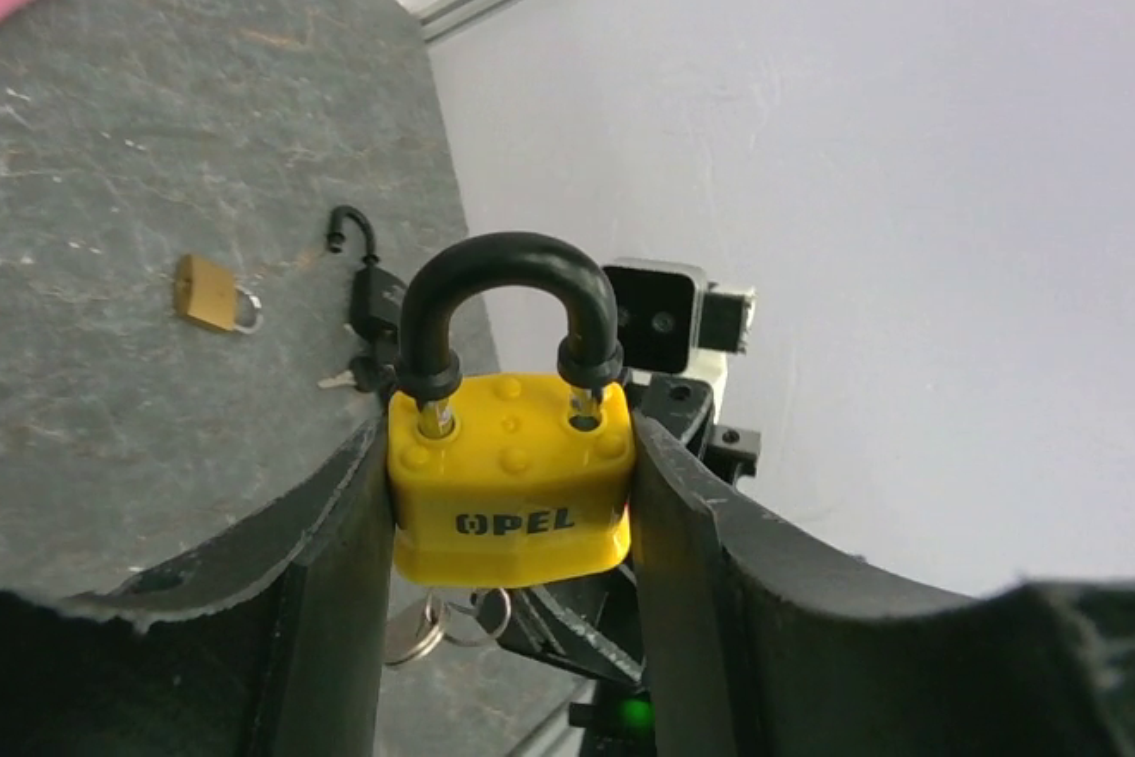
Before the grasp: does the yellow padlock located at x=509, y=456 fit within a 0.03 m grip aperture? (yes/no)
Answer:
no
Work out which of the brass padlock located at x=205, y=291 and the yellow padlock located at x=509, y=456 is closer to the camera. Use a full sentence.
Answer:
Comparing how far the brass padlock located at x=205, y=291 and the yellow padlock located at x=509, y=456 are from the camera, the nearer is the yellow padlock.
